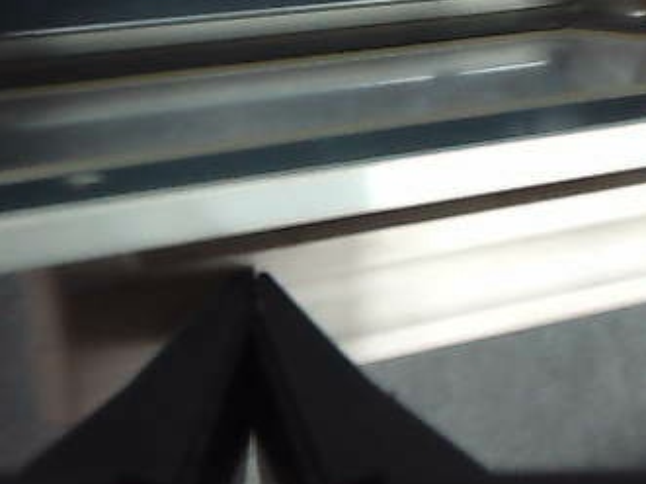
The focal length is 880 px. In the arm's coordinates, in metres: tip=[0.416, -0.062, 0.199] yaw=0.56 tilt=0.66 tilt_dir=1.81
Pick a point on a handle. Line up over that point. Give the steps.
Handle: pixel (121, 322)
Going straight down, the gripper lands at: (123, 356)
Offset right in the image ~ -0.014 m
Offset up in the image ~ 0.004 m
Image right, in the arm's axes = (cos(yaw), sin(yaw)) = (cos(0.56), sin(0.56)) = (0.847, 0.531)
Image up, in the arm's axes = (-sin(yaw), cos(yaw)) = (-0.531, 0.847)
Move = offset right * image right + offset up * image up = -0.014 * (0.847, 0.531) + 0.004 * (-0.531, 0.847) = (-0.014, -0.004) m
Target = tip + move = (0.416, -0.062) + (-0.014, -0.004) = (0.402, -0.066) m
Distance to move = sqrt((-0.014)**2 + (-0.004)**2) = 0.015 m
Lined up before the move (within 0.02 m)? 0.015 < 0.02, so yes
